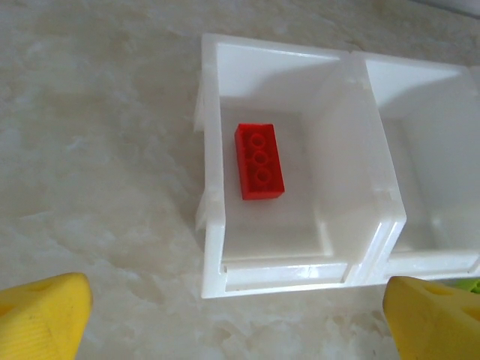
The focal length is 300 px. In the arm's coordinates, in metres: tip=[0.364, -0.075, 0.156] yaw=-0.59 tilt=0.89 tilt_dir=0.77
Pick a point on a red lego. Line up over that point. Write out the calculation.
Red lego: at (256, 142)
Spot straight below the gripper: (189, 300)
Offset right in the picture ≈ 0.046 m
Offset up in the picture ≈ 0.127 m
Picture right, in the arm's axes = (cos(yaw), sin(yaw)) = (cos(-0.59), sin(-0.59)) = (0.831, -0.556)
Picture up, in the arm's axes = (-sin(yaw), cos(yaw)) = (0.556, 0.831)
Move = offset right × picture right + offset up × picture up = 0.046 × (0.831, -0.556) + 0.127 × (0.556, 0.831) = (0.109, 0.080) m
New position = tip + move = (0.364, -0.075) + (0.109, 0.080) = (0.473, 0.005) m
Distance to move = √(0.109² + 0.080²) = 0.135 m
Lined up to begin with (within 0.02 m)? 0.135 ≥ 0.02, so no
